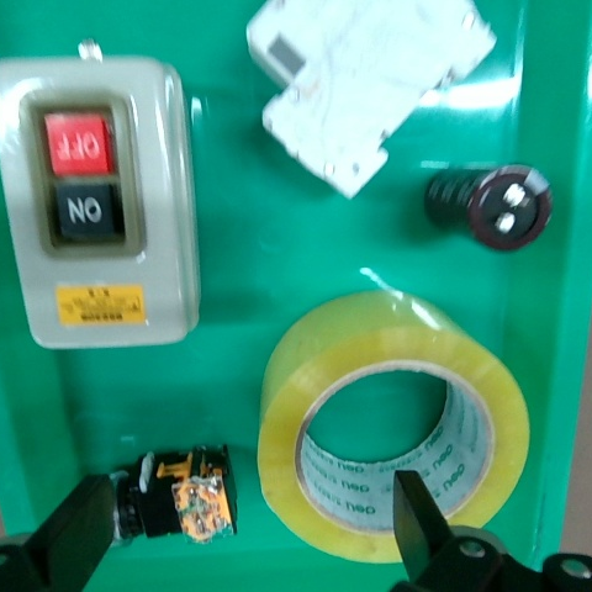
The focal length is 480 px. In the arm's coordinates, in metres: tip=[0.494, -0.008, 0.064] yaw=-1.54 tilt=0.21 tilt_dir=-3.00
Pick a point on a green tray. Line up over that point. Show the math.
Green tray: pixel (258, 259)
Going straight down, the gripper lands at: (257, 439)
Gap right in the image ~ 0.001 m
Gap up in the image ~ 0.063 m
Image right, in the arm's axes = (cos(yaw), sin(yaw)) = (cos(-1.54), sin(-1.54)) = (0.031, -1.000)
Image up, in the arm's axes = (-sin(yaw), cos(yaw)) = (1.000, 0.031)
Move = gap right * image right + gap up * image up = 0.001 * (0.031, -1.000) + 0.063 * (1.000, 0.031) = (0.063, 0.001) m
New position = tip + move = (0.494, -0.008) + (0.063, 0.001) = (0.557, -0.007) m
Distance to move = sqrt(0.063**2 + 0.001**2) = 0.063 m
Lined up before moving (within 0.02 m)? 0.063 >= 0.02, so no
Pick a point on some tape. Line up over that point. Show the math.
Tape: pixel (306, 408)
Going straight down, the gripper lands at: (257, 439)
Gap right in the image ~ 0.019 m
Gap up in the image ~ 0.013 m
Image right, in the arm's axes = (cos(yaw), sin(yaw)) = (cos(-1.54), sin(-1.54)) = (0.031, -1.000)
Image up, in the arm's axes = (-sin(yaw), cos(yaw)) = (1.000, 0.031)
Move = gap right * image right + gap up * image up = 0.019 * (0.031, -1.000) + 0.013 * (1.000, 0.031) = (0.014, -0.019) m
New position = tip + move = (0.494, -0.008) + (0.014, -0.019) = (0.508, -0.027) m
Distance to move = sqrt(0.014**2 + (-0.019)**2) = 0.024 m
Lined up before moving (within 0.02 m)? 0.024 >= 0.02, so no
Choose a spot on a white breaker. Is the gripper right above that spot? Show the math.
White breaker: pixel (361, 80)
Going straight down, the gripper lands at: (257, 439)
Gap right in the image ~ 0.040 m
Gap up in the image ~ 0.132 m
Image right, in the arm's axes = (cos(yaw), sin(yaw)) = (cos(-1.54), sin(-1.54)) = (0.031, -1.000)
Image up, in the arm's axes = (-sin(yaw), cos(yaw)) = (1.000, 0.031)
Move = gap right * image right + gap up * image up = 0.040 * (0.031, -1.000) + 0.132 * (1.000, 0.031) = (0.133, -0.036) m
New position = tip + move = (0.494, -0.008) + (0.133, -0.036) = (0.627, -0.044) m
Distance to move = sqrt(0.133**2 + (-0.036)**2) = 0.138 m
Lined up (within 0.02 m)? 0.138 >= 0.02, so no
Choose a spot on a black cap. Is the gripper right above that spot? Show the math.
Black cap: pixel (497, 207)
Going straight down, the gripper lands at: (257, 439)
Gap right in the image ~ 0.086 m
Gap up in the image ~ 0.089 m
Image right, in the arm's axes = (cos(yaw), sin(yaw)) = (cos(-1.54), sin(-1.54)) = (0.031, -1.000)
Image up, in the arm's axes = (-sin(yaw), cos(yaw)) = (1.000, 0.031)
Move = gap right * image right + gap up * image up = 0.086 * (0.031, -1.000) + 0.089 * (1.000, 0.031) = (0.092, -0.083) m
New position = tip + move = (0.494, -0.008) + (0.092, -0.083) = (0.586, -0.091) m
Distance to move = sqrt(0.092**2 + (-0.083)**2) = 0.124 m
Lined up (within 0.02 m)? 0.124 >= 0.02, so no
